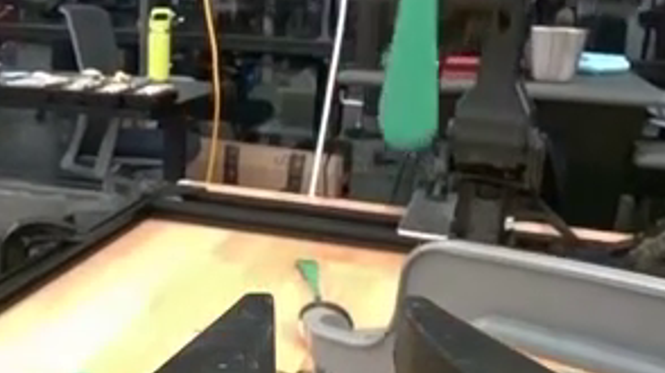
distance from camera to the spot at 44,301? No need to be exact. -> ~584 mm
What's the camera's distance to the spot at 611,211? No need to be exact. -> ~1122 mm
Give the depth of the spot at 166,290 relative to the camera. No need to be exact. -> ~633 mm
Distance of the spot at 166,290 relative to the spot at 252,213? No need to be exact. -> ~216 mm
